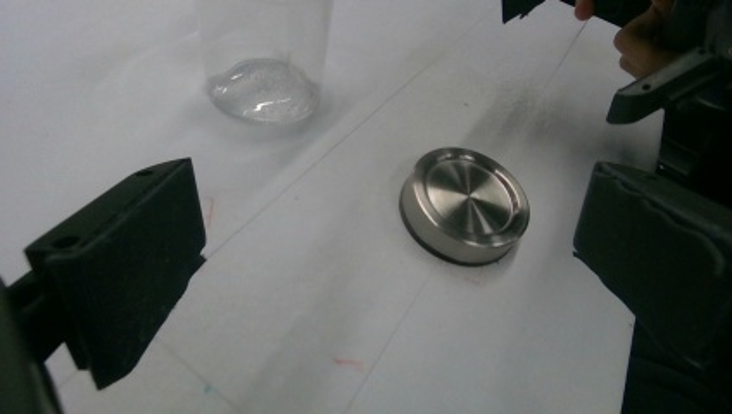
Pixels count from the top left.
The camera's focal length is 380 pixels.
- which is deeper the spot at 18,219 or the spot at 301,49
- The spot at 301,49
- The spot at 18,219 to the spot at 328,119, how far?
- Around 17.1cm
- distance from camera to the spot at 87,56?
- Around 24.3cm
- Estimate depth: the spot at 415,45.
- Around 33.6cm
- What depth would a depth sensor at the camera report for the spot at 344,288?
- Around 18.4cm
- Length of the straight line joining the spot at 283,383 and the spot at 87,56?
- Around 24.4cm
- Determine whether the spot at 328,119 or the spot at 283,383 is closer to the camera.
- The spot at 283,383
